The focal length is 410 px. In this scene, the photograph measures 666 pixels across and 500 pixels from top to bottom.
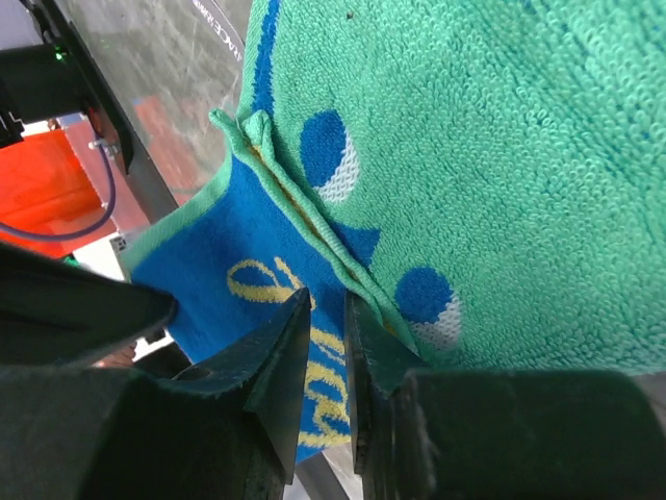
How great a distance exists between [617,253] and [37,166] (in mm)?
1363

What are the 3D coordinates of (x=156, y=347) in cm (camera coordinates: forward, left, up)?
(107.3, 48.8, -26.2)

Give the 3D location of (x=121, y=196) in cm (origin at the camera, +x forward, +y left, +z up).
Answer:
(55.0, 29.8, 7.0)

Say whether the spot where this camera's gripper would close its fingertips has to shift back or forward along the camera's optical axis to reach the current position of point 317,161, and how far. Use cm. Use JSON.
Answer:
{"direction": "back", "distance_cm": 2.9}

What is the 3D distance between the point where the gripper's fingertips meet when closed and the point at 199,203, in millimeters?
76

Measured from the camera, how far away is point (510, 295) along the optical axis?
84mm

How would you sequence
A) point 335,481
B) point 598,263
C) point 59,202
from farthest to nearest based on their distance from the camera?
1. point 59,202
2. point 335,481
3. point 598,263

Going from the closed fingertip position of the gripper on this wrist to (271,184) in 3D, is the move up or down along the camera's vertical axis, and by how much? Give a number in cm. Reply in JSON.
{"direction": "up", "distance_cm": 4.0}

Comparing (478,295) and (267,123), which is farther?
(267,123)

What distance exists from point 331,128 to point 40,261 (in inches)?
5.37

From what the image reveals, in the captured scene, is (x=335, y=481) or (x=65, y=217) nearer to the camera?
(x=335, y=481)

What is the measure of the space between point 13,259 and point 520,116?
18.5 cm

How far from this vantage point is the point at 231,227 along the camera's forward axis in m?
0.177

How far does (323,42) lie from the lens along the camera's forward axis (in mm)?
99

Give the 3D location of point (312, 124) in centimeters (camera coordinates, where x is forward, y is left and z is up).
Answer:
(11.6, 0.8, 3.5)

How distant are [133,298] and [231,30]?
0.119 meters

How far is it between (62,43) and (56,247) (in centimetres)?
92.6

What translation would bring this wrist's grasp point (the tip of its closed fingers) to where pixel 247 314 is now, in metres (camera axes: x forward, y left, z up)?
(0.032, 0.036, -0.011)

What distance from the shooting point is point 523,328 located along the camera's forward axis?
0.279 ft

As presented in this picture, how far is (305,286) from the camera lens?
0.508ft

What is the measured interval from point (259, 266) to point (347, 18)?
10.9 centimetres

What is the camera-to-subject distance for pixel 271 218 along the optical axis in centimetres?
15.4

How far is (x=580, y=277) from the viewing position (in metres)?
0.071

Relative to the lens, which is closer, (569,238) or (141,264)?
(569,238)

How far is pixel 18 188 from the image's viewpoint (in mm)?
1029

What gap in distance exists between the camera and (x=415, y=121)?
0.086m

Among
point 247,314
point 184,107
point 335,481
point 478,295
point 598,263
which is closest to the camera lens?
point 598,263
